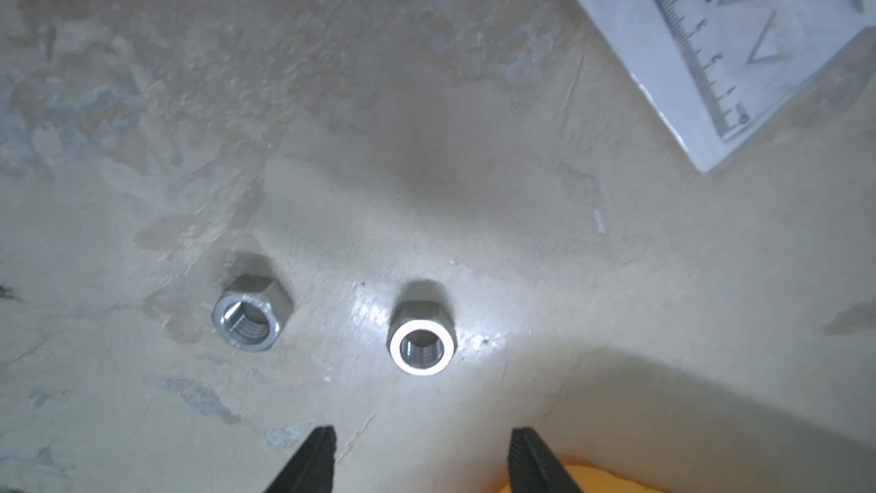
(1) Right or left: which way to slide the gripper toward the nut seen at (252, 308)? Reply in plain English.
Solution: To line up with the nut seen at (252, 308), the gripper must shift left.
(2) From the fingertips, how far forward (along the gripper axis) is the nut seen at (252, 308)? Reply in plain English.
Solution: Looking down the gripper's axis, the fingertips are behind the nut seen at (252, 308) by 4.2 centimeters.
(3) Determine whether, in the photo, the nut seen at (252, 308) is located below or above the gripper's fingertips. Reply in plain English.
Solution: In the photo, the nut seen at (252, 308) is above the gripper's fingertips.
